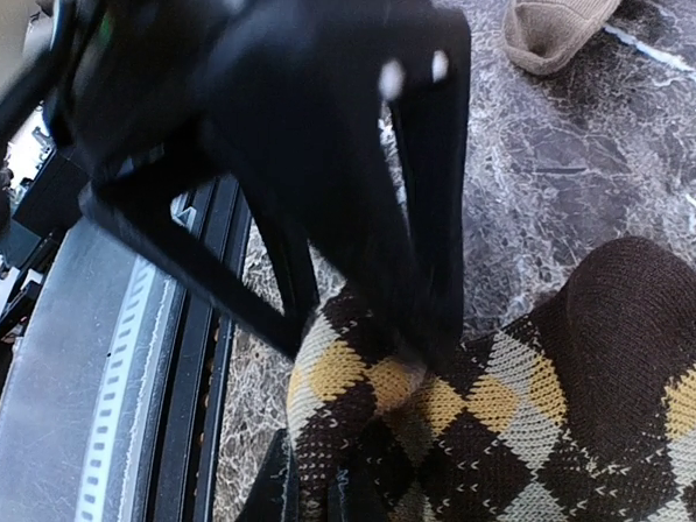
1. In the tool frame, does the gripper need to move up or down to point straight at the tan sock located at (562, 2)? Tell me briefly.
Move up.
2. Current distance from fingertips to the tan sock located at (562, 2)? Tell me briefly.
That's about 16.4 centimeters.
